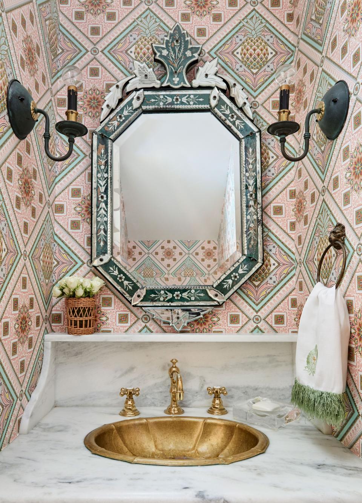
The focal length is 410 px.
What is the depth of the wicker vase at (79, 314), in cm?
138.5
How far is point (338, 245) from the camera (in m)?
1.133
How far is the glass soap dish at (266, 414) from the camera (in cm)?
127.6
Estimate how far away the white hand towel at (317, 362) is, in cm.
107.1
